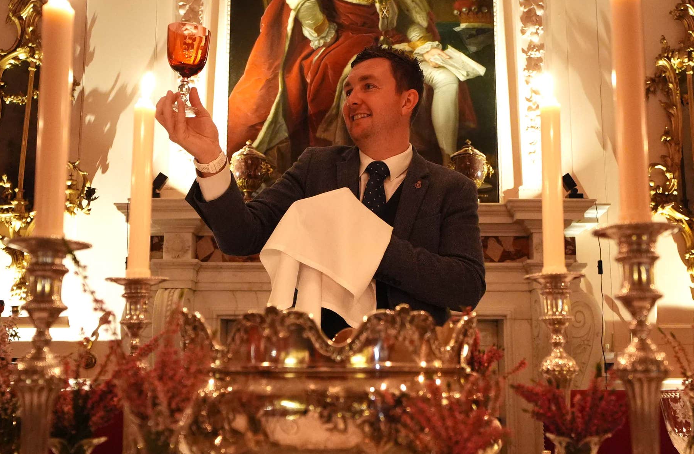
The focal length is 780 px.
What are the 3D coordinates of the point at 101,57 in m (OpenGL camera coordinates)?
(-1.37, 0.95, -4.44)

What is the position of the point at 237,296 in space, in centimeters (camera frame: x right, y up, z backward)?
(-56, -36, -398)

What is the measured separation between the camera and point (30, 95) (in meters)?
4.39

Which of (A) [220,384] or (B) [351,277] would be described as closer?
(A) [220,384]

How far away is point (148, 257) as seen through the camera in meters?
1.19

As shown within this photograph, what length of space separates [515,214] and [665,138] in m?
0.99

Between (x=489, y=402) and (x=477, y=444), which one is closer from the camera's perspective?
(x=477, y=444)

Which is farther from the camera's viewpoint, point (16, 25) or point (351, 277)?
point (16, 25)

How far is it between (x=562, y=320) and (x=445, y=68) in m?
3.33

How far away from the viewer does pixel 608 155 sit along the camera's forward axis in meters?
4.26

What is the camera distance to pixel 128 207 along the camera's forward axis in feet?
13.7

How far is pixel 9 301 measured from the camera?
4.21 metres

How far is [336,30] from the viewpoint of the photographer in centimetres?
437

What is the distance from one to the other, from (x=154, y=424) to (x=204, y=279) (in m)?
3.37

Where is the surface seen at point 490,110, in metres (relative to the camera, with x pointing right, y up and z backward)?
(0.79, 0.64, -4.25)

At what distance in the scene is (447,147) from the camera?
420cm

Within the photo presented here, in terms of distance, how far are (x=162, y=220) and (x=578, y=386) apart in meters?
2.19

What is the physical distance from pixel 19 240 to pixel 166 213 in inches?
126

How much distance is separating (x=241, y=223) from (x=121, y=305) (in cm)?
276

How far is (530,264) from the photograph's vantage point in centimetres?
388

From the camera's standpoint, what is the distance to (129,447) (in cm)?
121

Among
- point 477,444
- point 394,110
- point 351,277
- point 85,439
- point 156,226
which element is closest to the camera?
point 477,444

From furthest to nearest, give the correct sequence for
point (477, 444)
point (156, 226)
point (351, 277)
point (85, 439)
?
point (156, 226)
point (351, 277)
point (85, 439)
point (477, 444)
